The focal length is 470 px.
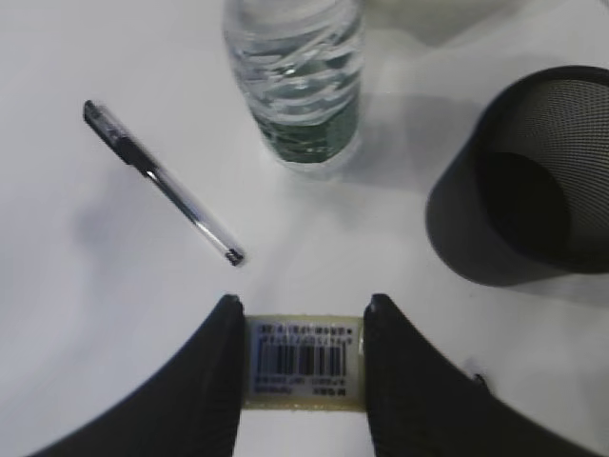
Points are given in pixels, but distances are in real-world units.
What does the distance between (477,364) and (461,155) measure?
0.125 m

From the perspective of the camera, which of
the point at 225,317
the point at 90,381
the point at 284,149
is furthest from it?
the point at 90,381

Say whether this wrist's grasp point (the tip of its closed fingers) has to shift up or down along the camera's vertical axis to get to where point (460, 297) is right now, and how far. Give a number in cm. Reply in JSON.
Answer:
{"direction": "down", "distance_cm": 2.5}

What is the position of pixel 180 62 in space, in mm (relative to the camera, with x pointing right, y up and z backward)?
(-86, 101, -321)

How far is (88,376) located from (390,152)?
227 millimetres

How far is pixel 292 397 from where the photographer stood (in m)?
0.107

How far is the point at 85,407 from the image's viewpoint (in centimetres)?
27.5

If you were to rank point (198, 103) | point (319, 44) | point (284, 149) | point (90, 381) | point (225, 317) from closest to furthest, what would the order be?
point (225, 317), point (319, 44), point (284, 149), point (90, 381), point (198, 103)

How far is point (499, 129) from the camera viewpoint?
0.232 meters

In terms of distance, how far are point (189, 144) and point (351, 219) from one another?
0.117 meters

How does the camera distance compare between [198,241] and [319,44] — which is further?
[198,241]

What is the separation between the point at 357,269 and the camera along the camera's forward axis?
27.8 cm

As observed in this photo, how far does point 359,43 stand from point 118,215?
0.629 feet

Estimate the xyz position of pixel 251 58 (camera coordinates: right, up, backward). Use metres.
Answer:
(-0.021, 0.057, -0.178)

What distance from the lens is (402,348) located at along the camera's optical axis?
0.089m

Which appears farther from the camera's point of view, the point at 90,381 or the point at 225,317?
the point at 90,381

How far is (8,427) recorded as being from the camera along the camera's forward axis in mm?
277

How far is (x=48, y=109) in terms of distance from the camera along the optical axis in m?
0.324

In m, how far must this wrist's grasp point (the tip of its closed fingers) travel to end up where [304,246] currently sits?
0.163

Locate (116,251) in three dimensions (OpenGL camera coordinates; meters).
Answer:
(-0.119, -0.026, -0.295)

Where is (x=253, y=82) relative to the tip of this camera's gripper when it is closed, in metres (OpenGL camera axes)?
(-0.020, 0.077, -0.068)

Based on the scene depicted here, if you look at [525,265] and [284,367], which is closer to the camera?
[284,367]

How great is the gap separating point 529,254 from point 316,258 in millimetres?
134

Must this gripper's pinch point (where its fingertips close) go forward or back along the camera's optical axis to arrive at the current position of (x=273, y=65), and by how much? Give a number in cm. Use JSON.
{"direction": "forward", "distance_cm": 5.7}

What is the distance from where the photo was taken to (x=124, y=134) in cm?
31.0

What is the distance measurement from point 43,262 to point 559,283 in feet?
1.020

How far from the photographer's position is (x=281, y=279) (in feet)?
0.921
